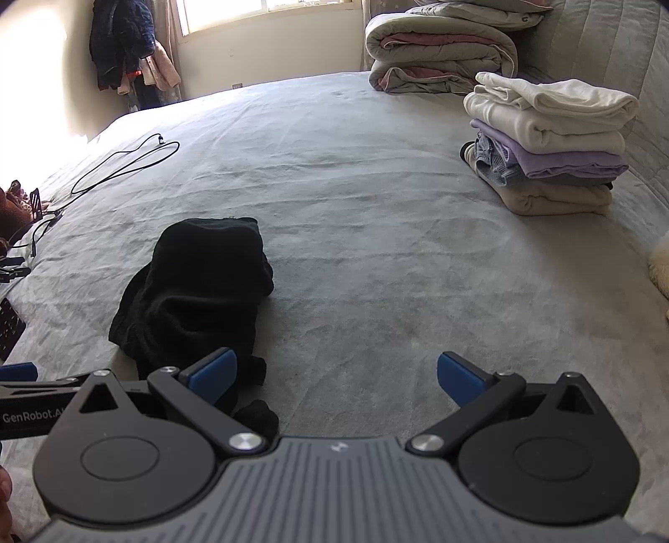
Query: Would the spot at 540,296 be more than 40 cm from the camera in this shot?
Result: No
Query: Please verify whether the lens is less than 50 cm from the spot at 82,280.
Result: Yes
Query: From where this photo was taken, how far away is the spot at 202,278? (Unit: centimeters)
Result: 23.4
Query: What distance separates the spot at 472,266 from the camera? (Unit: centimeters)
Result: 28.3
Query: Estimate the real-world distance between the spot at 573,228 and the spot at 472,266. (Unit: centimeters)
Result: 18.3
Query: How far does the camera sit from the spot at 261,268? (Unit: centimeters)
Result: 24.8
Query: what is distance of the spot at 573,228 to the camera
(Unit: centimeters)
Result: 31.1
